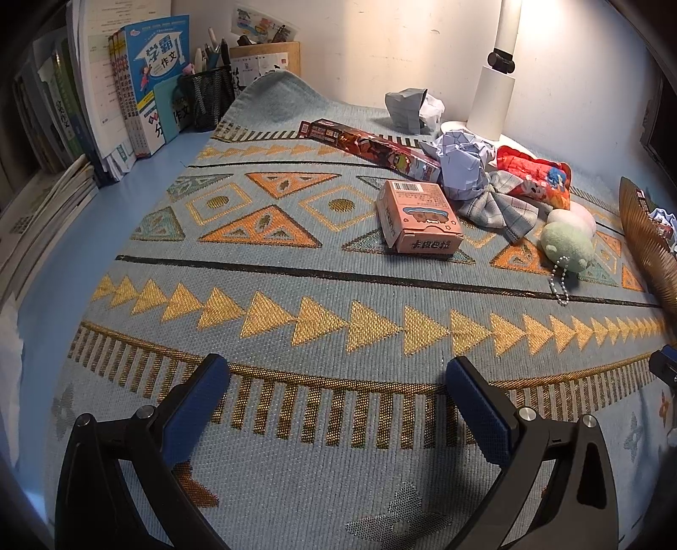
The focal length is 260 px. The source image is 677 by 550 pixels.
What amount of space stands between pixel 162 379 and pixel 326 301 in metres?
0.099

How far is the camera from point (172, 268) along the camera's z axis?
0.487 ft

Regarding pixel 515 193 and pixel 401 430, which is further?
pixel 515 193

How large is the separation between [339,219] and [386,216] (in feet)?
0.107

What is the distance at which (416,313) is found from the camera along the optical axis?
133 mm

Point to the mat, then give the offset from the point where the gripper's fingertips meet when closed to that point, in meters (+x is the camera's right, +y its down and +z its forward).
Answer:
(271, 304), offset (-0.034, -0.023, 0.004)

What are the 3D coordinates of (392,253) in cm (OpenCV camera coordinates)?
(3.6, -1.8, 15.8)

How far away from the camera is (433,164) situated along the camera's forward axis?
191 millimetres

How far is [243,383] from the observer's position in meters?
0.109

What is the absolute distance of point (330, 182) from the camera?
0.204 metres

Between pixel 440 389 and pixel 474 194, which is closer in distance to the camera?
pixel 440 389

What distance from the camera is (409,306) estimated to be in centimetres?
13.5

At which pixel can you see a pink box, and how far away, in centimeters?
[416,215], 14.8 centimeters

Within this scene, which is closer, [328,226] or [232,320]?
[232,320]

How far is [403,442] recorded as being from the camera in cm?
9.4

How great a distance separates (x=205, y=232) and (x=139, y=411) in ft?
0.450

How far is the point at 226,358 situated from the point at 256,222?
99mm

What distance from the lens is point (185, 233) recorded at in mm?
169

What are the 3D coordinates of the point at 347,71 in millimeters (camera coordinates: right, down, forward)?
(17, -313, 292)
